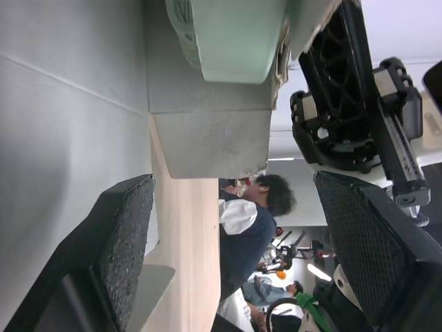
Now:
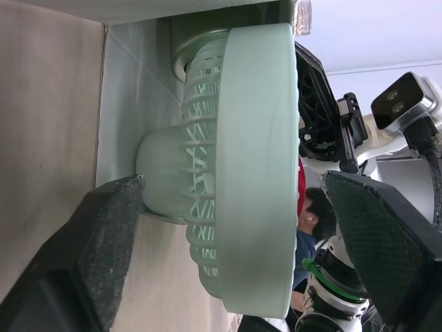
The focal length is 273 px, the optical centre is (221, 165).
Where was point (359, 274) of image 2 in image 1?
on the gripper
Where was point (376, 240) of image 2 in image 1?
on the gripper
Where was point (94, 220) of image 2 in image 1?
on the gripper
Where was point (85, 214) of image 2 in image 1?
on the gripper
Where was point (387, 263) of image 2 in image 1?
on the gripper
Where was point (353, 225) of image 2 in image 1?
on the gripper
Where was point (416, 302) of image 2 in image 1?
on the gripper
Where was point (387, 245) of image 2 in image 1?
on the gripper
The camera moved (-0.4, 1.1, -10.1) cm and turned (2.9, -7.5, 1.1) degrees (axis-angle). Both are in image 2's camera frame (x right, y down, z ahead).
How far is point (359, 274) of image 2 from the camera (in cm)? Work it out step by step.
Same point in image 1: it moves with the camera, so can't triangulate
Estimated depth: about 8.0 cm
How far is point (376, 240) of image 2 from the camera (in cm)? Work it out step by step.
Same point in image 1: it moves with the camera, so can't triangulate
Estimated depth: about 7.2 cm
